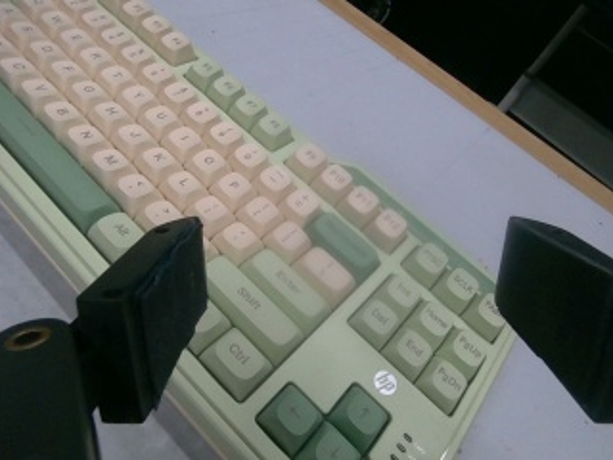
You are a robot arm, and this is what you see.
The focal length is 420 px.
- If the image were displayed upside down on a monitor, which of the Ctrl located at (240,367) or the spacebar would a viewer see further down the screen?
- the spacebar
- In a pixel editor, which arrow, left or right, would you hold to drag a marker placed on the spacebar over to the Ctrl?
- right
- Trimming the image from the bottom edge upward, which of the spacebar or the Ctrl stays visible longer?
- the spacebar
- If you had to point to where the spacebar is, would you point right or left of centre?
- left
- If the keyboard located at (112,133) were shoved to the left across the picture, would it head toward the edge or the middle?
- the edge
- Counting pixel columns from the left edge, does the keyboard located at (112,133) come after the middle column?
- no
